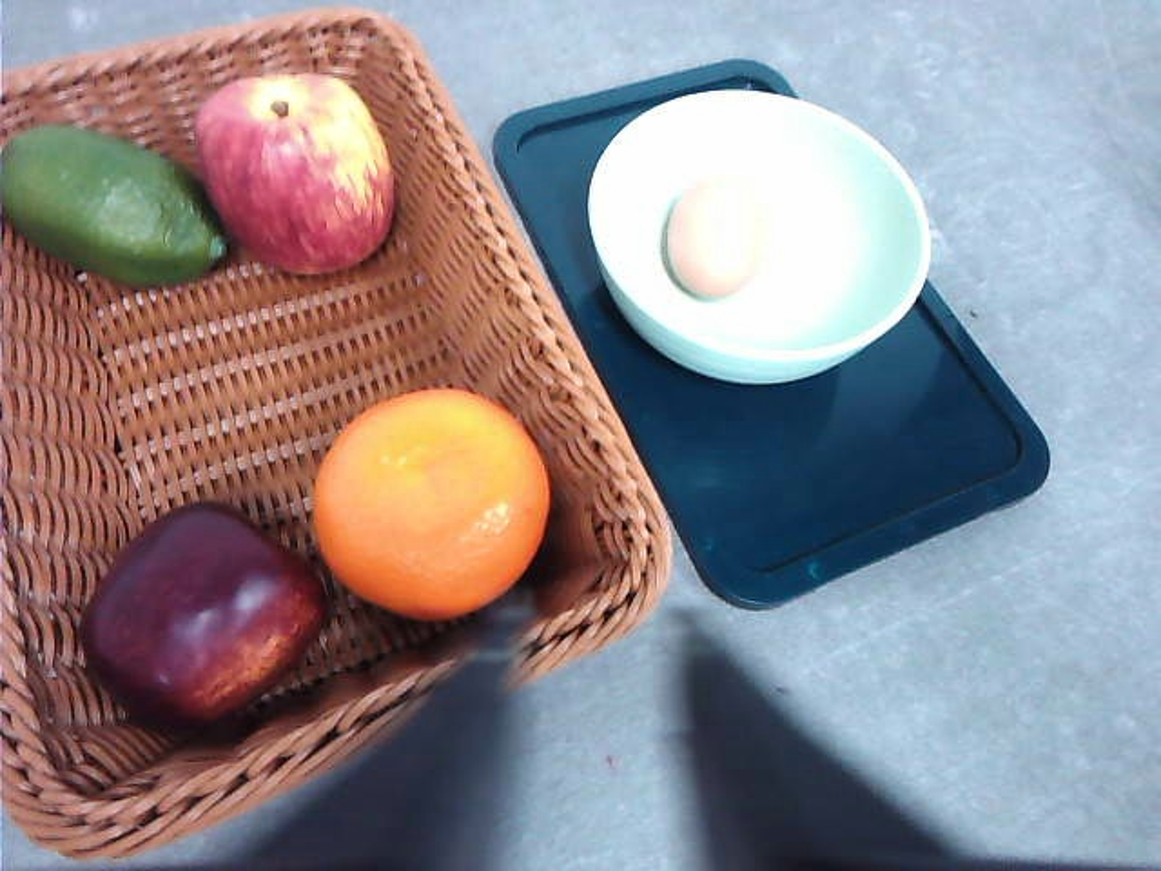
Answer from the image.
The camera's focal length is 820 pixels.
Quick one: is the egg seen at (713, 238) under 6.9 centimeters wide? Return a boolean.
True
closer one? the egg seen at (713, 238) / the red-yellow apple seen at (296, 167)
red-yellow apple
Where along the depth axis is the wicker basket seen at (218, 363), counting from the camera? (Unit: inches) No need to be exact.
13
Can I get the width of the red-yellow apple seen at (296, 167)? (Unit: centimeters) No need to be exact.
7
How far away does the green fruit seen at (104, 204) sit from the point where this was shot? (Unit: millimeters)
303
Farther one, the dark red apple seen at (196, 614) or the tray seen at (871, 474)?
tray
